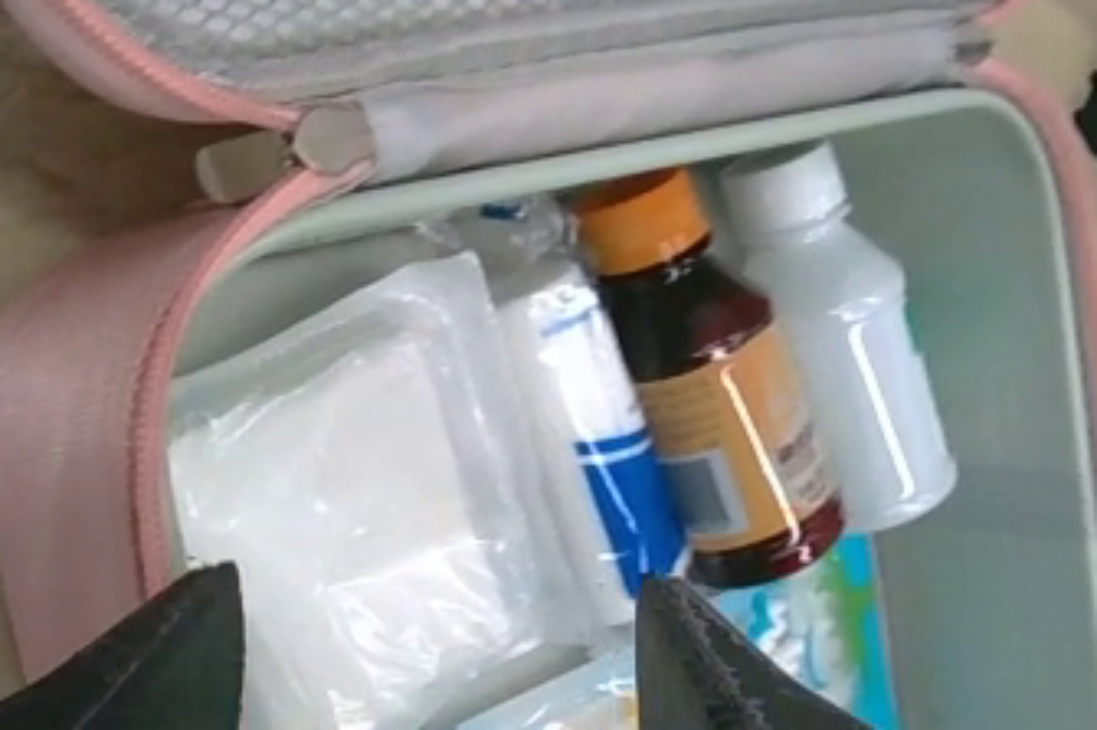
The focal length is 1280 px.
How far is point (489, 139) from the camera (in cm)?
20.9
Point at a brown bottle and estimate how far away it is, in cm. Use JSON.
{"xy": [751, 482], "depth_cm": 29.8}
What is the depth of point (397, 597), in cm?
26.6
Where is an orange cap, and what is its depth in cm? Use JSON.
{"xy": [640, 220], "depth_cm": 28.9}
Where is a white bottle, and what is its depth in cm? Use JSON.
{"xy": [836, 292], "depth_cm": 31.9}
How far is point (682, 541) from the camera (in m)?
0.303
